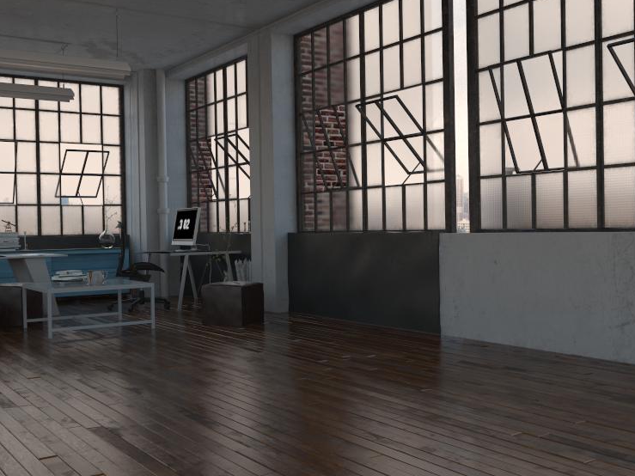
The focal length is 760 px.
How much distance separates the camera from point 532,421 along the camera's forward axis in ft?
11.9

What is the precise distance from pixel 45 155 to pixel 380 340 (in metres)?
6.75

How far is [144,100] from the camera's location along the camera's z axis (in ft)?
36.0

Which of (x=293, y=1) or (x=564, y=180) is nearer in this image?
(x=564, y=180)

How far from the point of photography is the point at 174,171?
36.8 ft

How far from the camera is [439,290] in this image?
6.62 meters

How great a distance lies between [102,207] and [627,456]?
9646 mm

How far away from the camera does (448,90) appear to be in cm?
664

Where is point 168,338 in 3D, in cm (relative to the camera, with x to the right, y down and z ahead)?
(-131, 89, 679)

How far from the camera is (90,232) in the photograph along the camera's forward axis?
1140 centimetres

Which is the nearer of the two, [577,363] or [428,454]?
[428,454]

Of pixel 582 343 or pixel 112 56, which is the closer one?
pixel 582 343

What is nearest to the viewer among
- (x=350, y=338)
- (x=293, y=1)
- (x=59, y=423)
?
(x=59, y=423)

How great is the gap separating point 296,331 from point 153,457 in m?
3.87

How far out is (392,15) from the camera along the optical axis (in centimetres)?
731

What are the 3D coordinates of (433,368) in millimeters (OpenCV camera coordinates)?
(777, 871, 5078)

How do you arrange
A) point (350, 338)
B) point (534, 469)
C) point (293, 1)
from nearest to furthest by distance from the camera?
point (534, 469)
point (350, 338)
point (293, 1)

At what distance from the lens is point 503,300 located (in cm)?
601

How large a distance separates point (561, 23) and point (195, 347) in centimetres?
380

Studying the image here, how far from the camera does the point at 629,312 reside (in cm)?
506

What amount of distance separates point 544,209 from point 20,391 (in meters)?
3.90

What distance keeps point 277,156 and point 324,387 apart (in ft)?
14.8

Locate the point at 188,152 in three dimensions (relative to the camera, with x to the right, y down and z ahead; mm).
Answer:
(-1897, -1261, 11296)
